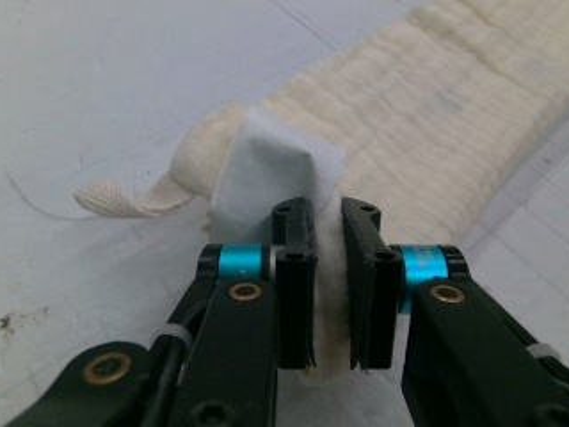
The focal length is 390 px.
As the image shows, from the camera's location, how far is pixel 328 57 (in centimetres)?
17.4

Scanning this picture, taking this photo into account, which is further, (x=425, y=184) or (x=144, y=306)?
(x=425, y=184)

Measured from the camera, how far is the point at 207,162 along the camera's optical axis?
4.66 inches

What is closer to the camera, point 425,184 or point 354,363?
point 354,363

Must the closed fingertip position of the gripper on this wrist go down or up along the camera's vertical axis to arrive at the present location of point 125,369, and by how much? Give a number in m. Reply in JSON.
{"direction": "down", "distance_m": 0.017}

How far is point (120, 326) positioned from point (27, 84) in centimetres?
11.5

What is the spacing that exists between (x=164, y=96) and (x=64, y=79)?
0.143 feet

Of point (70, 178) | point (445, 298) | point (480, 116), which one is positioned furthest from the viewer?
point (480, 116)

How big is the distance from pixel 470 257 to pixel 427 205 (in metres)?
0.02

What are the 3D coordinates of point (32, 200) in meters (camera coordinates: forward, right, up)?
(0.127, -0.084, 0.004)

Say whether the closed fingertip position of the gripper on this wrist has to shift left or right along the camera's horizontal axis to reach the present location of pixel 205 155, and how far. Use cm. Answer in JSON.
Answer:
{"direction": "left", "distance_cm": 3.5}

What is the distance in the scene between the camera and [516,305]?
0.391ft

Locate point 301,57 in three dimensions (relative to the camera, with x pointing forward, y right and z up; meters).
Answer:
(0.177, 0.008, 0.072)

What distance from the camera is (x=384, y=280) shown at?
77 mm

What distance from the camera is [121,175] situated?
135 mm

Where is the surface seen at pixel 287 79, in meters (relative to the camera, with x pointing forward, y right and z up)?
(0.167, 0.001, 0.058)

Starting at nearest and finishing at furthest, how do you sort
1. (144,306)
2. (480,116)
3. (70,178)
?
(144,306) → (70,178) → (480,116)

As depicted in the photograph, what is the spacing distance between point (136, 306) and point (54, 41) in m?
0.14

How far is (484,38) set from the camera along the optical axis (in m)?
0.18

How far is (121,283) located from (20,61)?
11.9cm

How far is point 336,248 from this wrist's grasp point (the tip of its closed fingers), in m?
0.01

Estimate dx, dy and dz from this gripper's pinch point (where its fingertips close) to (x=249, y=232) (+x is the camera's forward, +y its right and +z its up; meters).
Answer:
(0.001, -0.021, 0.001)

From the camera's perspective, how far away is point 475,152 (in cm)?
14.9

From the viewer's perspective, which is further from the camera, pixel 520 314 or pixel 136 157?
pixel 136 157

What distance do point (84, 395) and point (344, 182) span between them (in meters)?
0.10

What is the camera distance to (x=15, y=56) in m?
0.17

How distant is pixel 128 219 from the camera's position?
0.414ft
